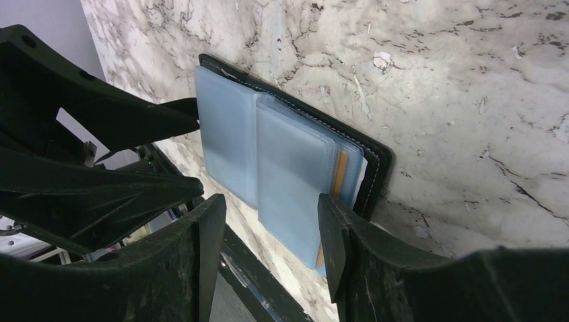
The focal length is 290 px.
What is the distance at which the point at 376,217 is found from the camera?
142mm

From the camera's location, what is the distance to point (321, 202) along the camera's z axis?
0.474 ft

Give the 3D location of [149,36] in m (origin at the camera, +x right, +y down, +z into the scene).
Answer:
(-0.137, -0.126, 0.294)

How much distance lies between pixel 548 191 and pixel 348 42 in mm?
85

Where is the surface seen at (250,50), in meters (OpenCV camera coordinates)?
(-0.020, -0.065, 0.172)

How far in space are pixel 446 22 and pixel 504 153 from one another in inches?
1.75

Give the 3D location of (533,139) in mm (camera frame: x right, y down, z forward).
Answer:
(72, -6, 83)

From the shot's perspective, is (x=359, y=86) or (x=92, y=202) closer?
(x=359, y=86)

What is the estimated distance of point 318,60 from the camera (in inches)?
5.29

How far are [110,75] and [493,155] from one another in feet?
1.92

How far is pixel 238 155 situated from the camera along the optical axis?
0.20 meters

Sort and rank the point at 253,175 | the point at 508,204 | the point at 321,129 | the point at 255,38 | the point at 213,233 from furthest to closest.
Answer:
the point at 253,175 → the point at 255,38 → the point at 321,129 → the point at 213,233 → the point at 508,204

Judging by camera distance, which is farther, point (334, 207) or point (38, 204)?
point (38, 204)

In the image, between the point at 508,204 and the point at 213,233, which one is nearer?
the point at 508,204

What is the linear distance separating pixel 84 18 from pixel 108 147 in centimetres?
44.8

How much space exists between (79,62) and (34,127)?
1.575 feet

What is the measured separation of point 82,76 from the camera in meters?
0.19

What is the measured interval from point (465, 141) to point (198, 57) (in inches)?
7.22

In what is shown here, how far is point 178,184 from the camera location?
183 millimetres

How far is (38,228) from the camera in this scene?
5.99 inches

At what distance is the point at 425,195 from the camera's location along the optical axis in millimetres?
117

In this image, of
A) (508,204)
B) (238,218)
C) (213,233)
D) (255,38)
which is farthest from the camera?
(238,218)

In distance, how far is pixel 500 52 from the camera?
0.08 metres
